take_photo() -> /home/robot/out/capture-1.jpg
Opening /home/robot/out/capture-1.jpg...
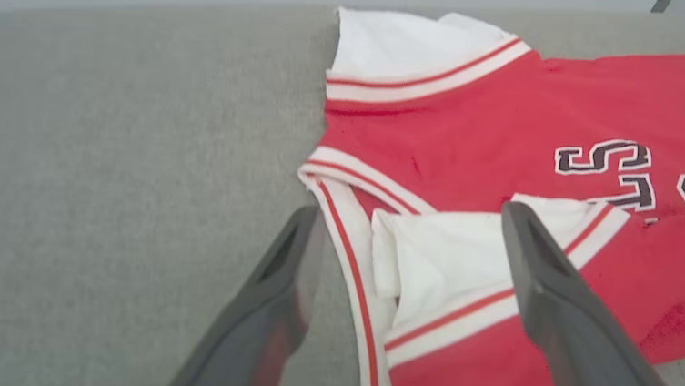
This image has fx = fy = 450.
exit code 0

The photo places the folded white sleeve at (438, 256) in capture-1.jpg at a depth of 9 inches.
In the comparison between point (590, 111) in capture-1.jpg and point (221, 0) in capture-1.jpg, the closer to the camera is point (590, 111) in capture-1.jpg.
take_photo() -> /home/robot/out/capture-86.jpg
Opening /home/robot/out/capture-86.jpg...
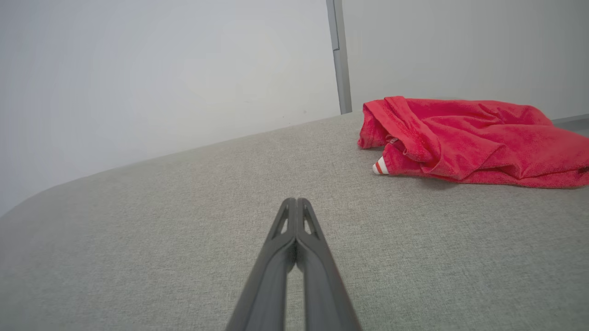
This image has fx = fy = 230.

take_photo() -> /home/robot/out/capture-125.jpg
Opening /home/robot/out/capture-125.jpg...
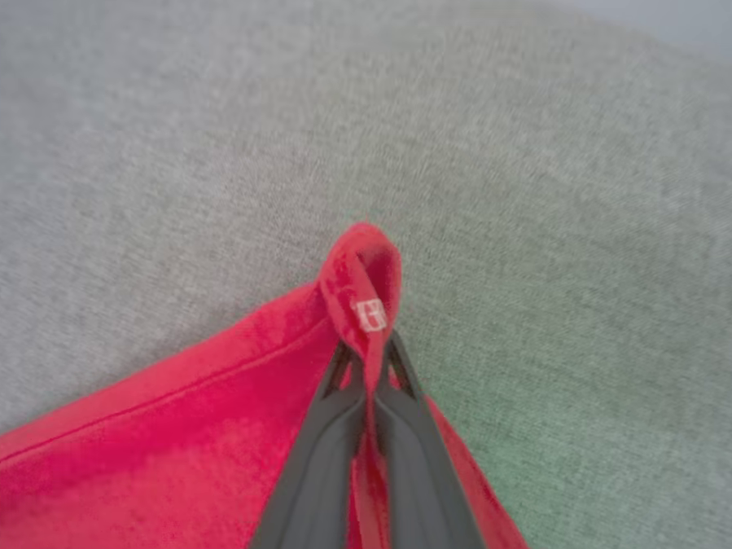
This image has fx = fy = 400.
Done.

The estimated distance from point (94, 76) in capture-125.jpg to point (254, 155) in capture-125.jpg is 3 inches.
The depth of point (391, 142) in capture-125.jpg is 6 inches.
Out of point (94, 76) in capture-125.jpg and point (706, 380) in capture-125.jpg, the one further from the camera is point (94, 76) in capture-125.jpg.
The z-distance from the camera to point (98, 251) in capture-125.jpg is 6 inches.
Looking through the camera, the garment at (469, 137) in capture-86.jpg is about 9 inches away.
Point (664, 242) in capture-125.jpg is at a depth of 6 inches.
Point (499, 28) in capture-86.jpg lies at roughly 21 inches from the camera.
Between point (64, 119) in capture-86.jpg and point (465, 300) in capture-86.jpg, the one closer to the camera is point (465, 300) in capture-86.jpg.
